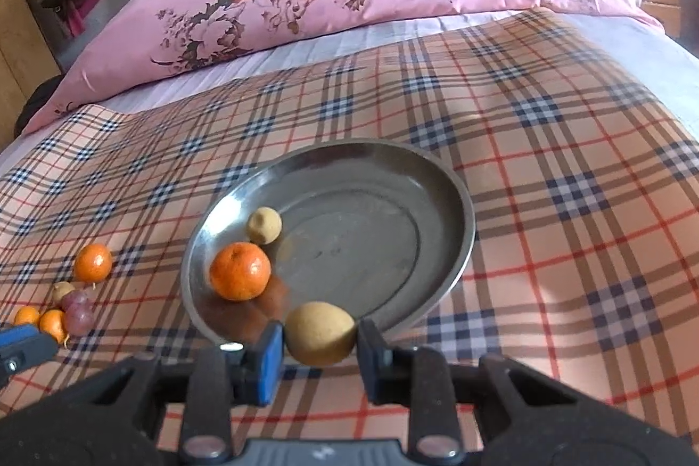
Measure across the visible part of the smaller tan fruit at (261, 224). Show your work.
Real size ≈ 2.7 cm
Opposite edges: (248, 218), (280, 234)
Apparent size = sqrt((280 - 248)^2 + (234 - 218)^2) = 36 px
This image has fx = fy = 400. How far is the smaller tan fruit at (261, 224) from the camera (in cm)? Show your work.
Distance from the camera = focal length * real size / apparent size = 400 * 2.7 / 36 = 30.0 cm
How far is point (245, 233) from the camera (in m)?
0.326
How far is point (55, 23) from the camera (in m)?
1.845
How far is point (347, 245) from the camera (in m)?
0.293
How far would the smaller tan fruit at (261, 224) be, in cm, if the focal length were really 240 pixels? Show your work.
Distance from the camera = focal length * real size / apparent size = 240 * 2.7 / 36 = 18.0 cm
